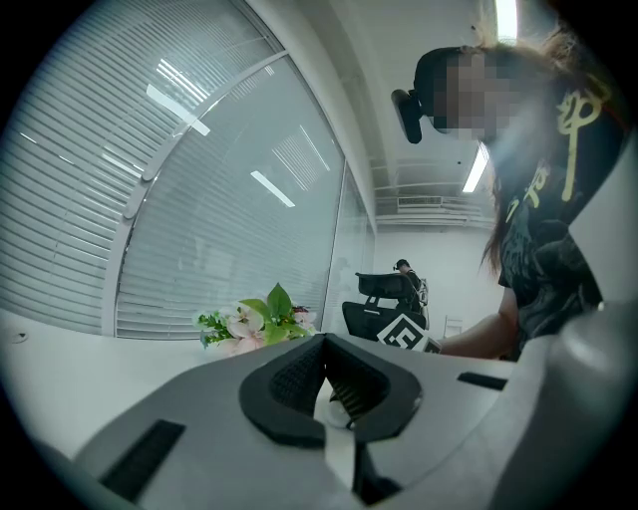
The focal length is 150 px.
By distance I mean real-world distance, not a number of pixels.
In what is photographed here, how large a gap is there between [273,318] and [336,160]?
1.400 m

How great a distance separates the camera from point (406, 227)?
10.102 feet

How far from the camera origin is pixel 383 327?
71.8 cm

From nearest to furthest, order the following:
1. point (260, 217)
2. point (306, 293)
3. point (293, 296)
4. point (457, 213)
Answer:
point (260, 217) → point (293, 296) → point (306, 293) → point (457, 213)

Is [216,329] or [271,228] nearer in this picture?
[216,329]

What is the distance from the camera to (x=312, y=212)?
899 millimetres

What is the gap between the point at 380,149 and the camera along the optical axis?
7.212ft

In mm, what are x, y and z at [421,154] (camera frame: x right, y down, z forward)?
(1716, -1737, 1962)

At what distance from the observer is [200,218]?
36.3 cm

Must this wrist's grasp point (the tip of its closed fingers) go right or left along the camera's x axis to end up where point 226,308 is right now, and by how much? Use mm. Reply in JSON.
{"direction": "left", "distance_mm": 155}

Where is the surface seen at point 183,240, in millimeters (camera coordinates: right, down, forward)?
(-365, -46, 324)

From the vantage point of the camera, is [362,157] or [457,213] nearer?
[362,157]

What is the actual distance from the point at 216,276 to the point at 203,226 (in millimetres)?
158

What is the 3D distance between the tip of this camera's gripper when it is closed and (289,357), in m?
0.043

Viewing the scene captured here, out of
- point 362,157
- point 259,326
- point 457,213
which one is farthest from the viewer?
point 457,213

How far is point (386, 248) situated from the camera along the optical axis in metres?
3.121

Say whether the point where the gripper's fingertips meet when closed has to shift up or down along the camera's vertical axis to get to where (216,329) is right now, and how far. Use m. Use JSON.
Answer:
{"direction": "down", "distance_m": 0.068}

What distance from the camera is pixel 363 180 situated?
79.24 inches

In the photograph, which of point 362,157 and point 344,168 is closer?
point 344,168

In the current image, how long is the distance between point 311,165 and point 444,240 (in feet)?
10.491

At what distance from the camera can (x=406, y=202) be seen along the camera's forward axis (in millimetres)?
2665

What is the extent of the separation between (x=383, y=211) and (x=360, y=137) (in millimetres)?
1673

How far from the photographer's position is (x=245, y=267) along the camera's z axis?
0.517m

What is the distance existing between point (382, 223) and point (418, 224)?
774mm

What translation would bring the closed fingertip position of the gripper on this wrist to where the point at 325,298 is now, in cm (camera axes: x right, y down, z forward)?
(3.5, 24.4, 95.6)

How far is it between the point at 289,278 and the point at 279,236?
0.215m

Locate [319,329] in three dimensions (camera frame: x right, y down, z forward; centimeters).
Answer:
(0.0, 50.7, 100.0)
